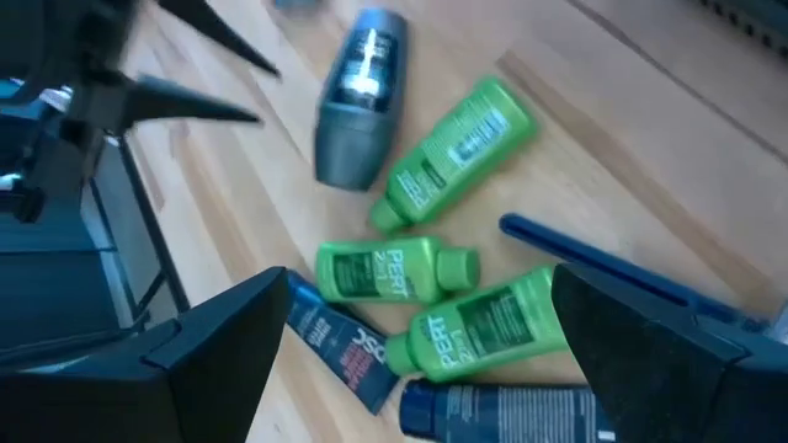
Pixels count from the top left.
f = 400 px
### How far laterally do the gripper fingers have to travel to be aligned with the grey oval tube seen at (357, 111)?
Around 3.0 centimetres left.

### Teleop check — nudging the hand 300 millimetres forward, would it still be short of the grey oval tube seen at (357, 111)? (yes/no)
no

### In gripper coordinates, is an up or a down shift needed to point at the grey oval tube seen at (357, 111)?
You'd move up.

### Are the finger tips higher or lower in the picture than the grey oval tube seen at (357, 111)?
The finger tips are lower in the picture.

